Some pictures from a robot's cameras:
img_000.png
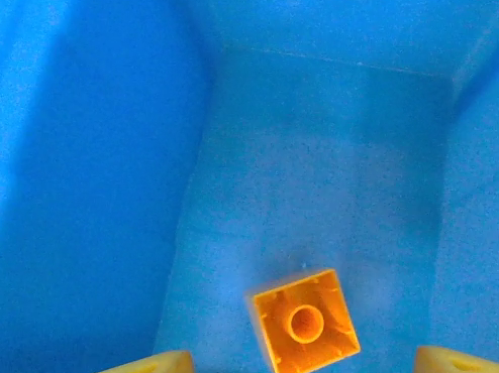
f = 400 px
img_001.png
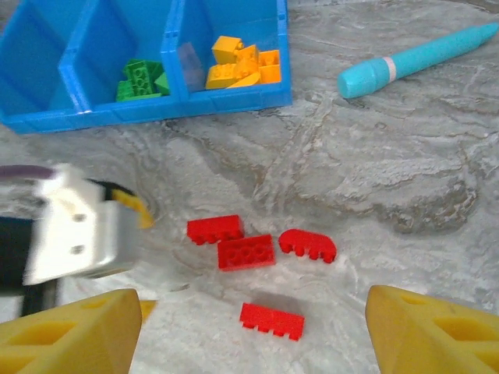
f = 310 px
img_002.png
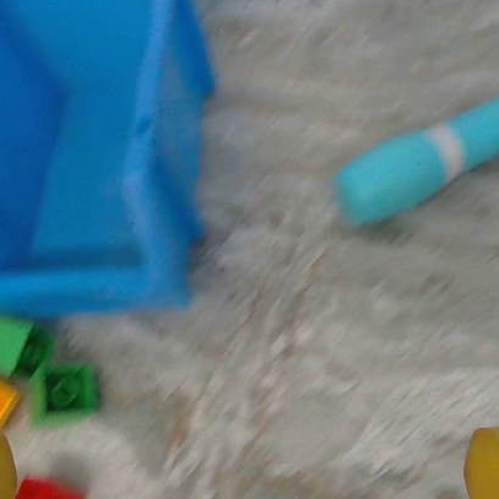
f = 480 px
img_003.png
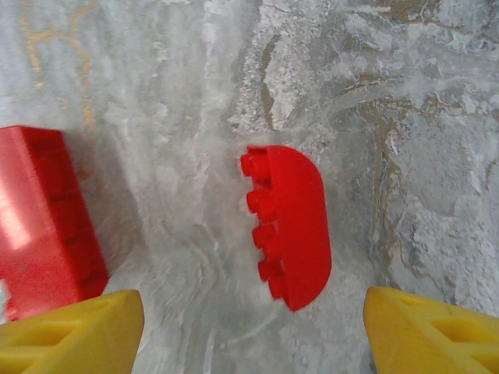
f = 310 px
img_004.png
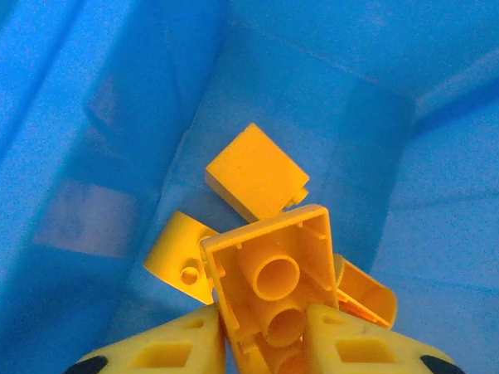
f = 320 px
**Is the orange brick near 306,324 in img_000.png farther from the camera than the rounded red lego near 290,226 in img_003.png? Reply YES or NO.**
YES

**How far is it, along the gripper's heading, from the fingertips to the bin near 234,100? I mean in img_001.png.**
14.2 inches

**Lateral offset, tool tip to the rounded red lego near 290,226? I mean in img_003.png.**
right 0.5 inches

